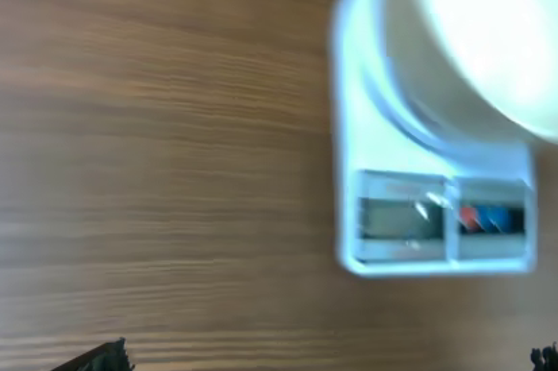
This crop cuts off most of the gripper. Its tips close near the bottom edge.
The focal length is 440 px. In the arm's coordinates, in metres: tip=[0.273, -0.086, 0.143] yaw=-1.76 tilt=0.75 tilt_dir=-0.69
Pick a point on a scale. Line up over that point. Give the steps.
Scale: at (437, 227)
Spot straight below the gripper: (222, 323)
Gap right in the picture ≈ 0.129 m
Gap up in the picture ≈ 0.059 m
Picture right, in the arm's axes = (cos(yaw), sin(yaw)) = (cos(-1.76), sin(-1.76)) = (-0.188, -0.982)
Picture up, in the arm's axes = (-sin(yaw), cos(yaw)) = (0.982, -0.188)
Move = gap right * picture right + gap up * picture up = 0.129 * (-0.188, -0.982) + 0.059 * (0.982, -0.188) = (0.034, -0.138) m
Target = tip + move = (0.273, -0.086) + (0.034, -0.138) = (0.307, -0.224) m
Length of the move = sqrt(0.034^2 + (-0.138)^2) = 0.142 m
Lined up already (within 0.02 m)? 0.142 >= 0.02, so no
